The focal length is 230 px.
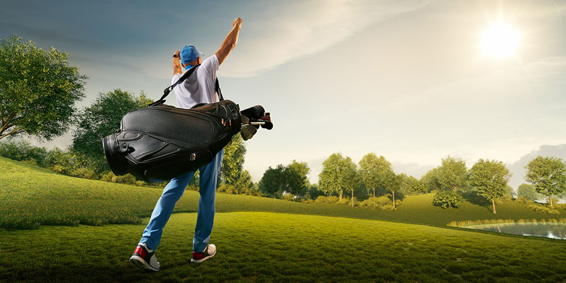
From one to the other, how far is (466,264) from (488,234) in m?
7.98

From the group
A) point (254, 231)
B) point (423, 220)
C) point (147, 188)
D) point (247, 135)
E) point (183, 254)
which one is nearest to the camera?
point (247, 135)

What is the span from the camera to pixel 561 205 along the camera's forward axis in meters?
29.3

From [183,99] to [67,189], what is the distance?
13271 millimetres

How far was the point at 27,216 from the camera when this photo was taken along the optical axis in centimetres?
526

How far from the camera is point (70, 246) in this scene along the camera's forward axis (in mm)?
3295

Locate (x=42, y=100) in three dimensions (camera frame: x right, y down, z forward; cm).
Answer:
(-2078, -351, 1945)

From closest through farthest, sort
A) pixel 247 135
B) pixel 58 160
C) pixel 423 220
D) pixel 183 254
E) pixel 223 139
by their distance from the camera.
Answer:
pixel 223 139, pixel 247 135, pixel 183 254, pixel 423 220, pixel 58 160

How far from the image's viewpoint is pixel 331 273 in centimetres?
283

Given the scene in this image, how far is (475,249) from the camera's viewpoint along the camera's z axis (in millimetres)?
4793

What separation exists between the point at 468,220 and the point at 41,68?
46.9 metres

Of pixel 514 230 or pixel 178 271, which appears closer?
pixel 178 271

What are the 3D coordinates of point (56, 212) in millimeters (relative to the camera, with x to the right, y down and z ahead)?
(-6267, 1981, 6242)

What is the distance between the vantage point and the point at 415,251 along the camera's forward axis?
171 inches

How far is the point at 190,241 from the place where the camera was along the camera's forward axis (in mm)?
4215

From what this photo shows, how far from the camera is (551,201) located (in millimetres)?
29875

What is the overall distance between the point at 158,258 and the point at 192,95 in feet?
7.38

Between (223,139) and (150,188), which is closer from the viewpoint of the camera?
(223,139)

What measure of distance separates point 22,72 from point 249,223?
23.9 m

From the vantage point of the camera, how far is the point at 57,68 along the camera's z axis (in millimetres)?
21016

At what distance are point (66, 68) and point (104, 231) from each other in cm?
2596

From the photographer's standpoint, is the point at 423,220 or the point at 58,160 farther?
the point at 58,160

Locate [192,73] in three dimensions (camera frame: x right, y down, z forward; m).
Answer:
(-1.08, -0.80, 2.67)
